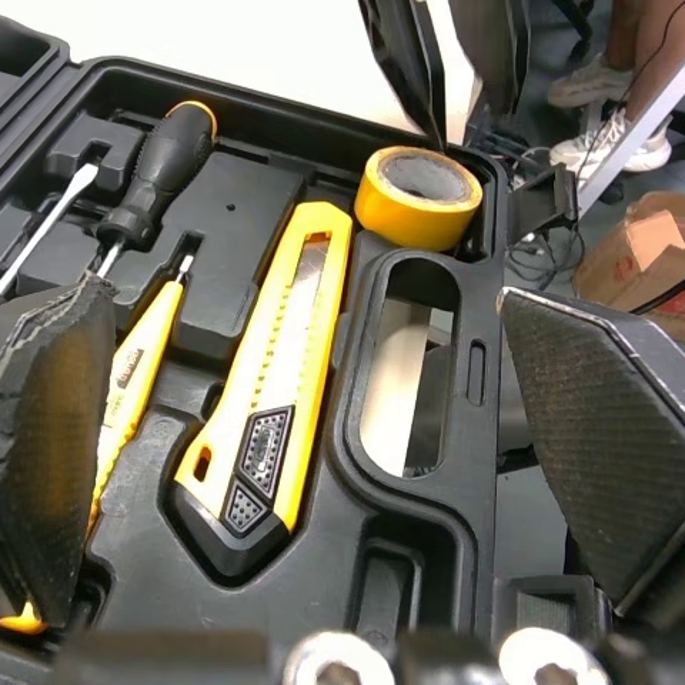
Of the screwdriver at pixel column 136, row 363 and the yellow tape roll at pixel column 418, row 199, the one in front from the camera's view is the screwdriver.
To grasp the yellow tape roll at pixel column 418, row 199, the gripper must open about 0.043 m.
